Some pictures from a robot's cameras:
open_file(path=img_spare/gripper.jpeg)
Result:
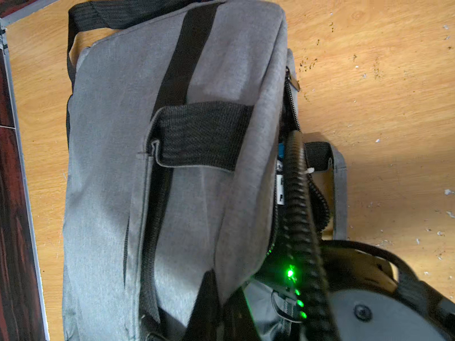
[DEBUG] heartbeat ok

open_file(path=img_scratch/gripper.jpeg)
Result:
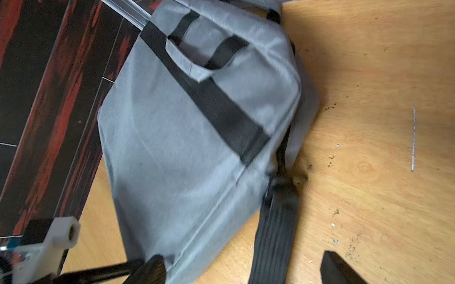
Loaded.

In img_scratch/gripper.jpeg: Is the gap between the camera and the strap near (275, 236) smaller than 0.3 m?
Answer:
yes
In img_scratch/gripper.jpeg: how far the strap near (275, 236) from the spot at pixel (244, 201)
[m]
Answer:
about 0.046 m
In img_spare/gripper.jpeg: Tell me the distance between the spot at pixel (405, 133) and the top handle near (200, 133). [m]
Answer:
about 0.273 m
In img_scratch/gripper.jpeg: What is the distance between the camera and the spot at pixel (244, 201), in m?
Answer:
about 0.197 m
